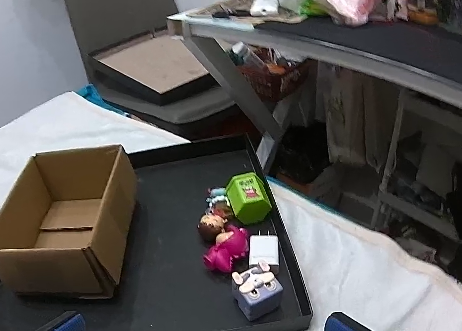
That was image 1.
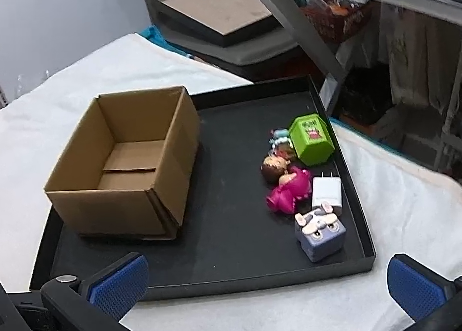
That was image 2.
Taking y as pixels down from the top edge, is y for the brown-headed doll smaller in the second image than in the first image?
yes
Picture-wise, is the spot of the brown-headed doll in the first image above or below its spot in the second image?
below
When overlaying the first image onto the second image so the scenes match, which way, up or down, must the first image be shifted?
up
